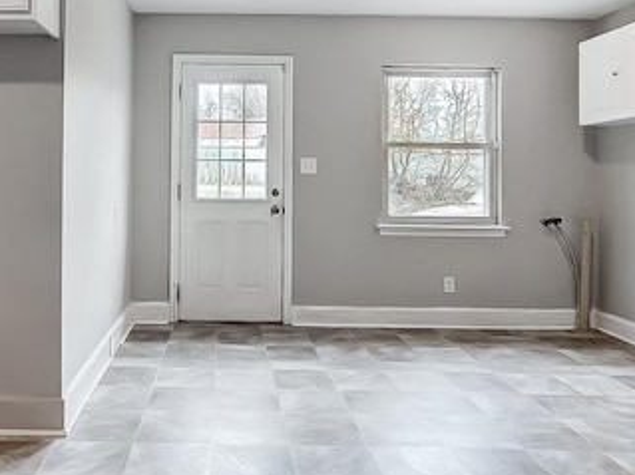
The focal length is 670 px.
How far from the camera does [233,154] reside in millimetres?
5057

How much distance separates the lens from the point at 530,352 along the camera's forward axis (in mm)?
4635

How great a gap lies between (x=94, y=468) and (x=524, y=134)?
404 centimetres

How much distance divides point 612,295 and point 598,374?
50.7 inches

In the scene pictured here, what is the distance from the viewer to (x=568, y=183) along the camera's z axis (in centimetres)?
541

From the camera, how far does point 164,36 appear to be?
4852mm

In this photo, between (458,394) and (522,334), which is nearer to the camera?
(458,394)

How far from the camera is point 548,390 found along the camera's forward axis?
3.82 m

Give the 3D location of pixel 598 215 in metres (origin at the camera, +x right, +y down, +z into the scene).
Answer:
(2.07, -0.19, 5.44)

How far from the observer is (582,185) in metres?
5.44

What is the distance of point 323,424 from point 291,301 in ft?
6.89

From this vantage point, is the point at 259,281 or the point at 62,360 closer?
the point at 62,360

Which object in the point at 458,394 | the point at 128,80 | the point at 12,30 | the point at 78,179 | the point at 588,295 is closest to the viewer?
the point at 12,30

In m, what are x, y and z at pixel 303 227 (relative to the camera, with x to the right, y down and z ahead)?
(-0.12, -0.08, 5.13)

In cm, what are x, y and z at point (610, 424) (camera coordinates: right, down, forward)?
(128, 82, 334)

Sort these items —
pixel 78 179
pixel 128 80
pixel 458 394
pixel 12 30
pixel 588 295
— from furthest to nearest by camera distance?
1. pixel 588 295
2. pixel 128 80
3. pixel 458 394
4. pixel 78 179
5. pixel 12 30

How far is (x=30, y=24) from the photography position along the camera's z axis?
2483 mm

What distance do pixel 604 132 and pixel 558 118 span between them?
0.33 m

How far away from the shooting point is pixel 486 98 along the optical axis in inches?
211

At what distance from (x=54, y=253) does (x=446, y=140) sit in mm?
3402

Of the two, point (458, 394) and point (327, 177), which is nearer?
point (458, 394)

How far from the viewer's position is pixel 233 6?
472 cm

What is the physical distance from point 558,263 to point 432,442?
9.36ft
